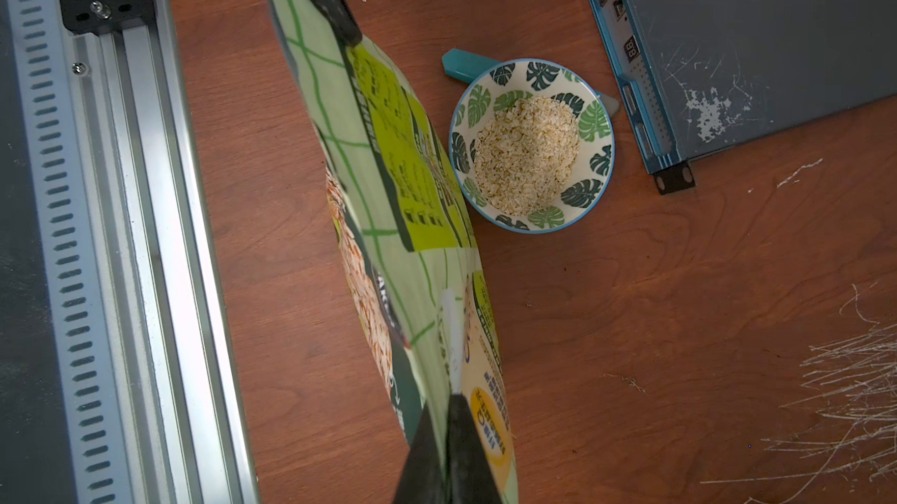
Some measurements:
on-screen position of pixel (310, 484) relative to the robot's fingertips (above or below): Below.
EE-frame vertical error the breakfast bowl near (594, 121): Up by 1.3 inches.
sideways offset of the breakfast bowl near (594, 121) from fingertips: Right by 4.4 inches.
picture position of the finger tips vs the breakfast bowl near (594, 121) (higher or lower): Lower.
